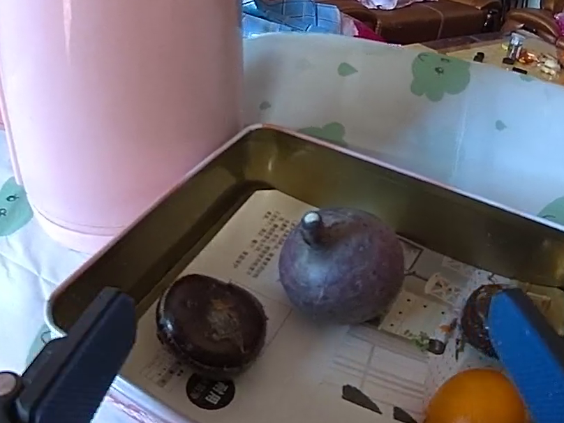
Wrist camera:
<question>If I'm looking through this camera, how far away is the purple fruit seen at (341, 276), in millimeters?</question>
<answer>Somewhere near 154 mm.</answer>
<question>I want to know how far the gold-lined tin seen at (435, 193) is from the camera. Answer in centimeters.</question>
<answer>The depth is 20 cm.</answer>
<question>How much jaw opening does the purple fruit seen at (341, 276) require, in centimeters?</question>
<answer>About 5 cm.</answer>
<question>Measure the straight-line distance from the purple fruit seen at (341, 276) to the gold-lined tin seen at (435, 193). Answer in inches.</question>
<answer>About 3 in.</answer>
